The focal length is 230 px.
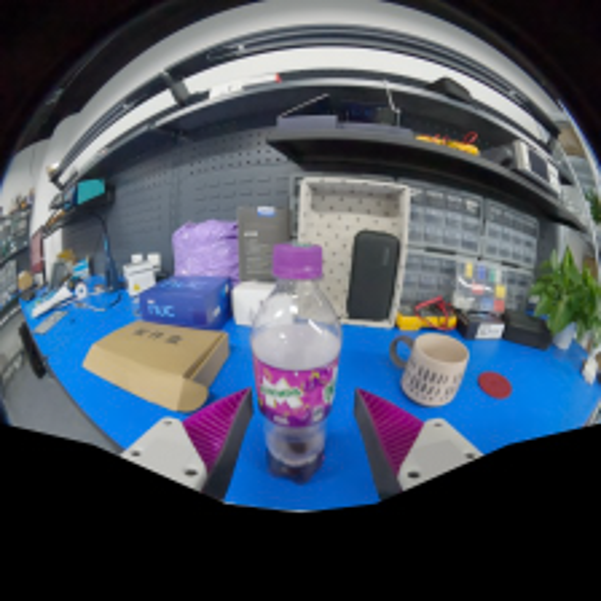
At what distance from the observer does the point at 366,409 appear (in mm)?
124

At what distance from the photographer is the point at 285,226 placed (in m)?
0.580

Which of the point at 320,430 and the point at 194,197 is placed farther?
the point at 194,197

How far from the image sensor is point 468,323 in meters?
0.477

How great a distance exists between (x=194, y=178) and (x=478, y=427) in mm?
1122

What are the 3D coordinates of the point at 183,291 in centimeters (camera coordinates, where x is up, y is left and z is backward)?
(1.9, 26.2, -47.7)

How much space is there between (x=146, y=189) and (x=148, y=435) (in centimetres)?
117.8

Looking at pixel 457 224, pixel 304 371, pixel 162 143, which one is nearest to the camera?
pixel 304 371

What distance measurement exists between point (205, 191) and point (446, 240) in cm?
85.5

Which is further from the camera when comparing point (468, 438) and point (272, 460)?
point (468, 438)

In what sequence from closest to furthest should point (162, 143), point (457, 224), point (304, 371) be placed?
point (304, 371) < point (457, 224) < point (162, 143)

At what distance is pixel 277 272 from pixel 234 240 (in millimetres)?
517

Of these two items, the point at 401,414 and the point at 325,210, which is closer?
the point at 401,414

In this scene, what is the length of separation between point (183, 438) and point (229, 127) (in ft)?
3.180

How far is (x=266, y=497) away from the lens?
6.85 inches

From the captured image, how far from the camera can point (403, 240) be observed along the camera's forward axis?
47.9cm

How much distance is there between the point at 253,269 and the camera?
59.2cm

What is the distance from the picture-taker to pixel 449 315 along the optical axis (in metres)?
0.529

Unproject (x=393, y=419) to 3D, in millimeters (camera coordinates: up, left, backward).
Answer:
(-64, -49, -106)

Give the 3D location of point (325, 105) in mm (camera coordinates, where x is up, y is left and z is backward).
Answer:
(513, -65, -457)

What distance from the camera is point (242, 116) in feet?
2.154

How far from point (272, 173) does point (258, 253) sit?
1.156 ft

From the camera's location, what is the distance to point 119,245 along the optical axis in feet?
3.218
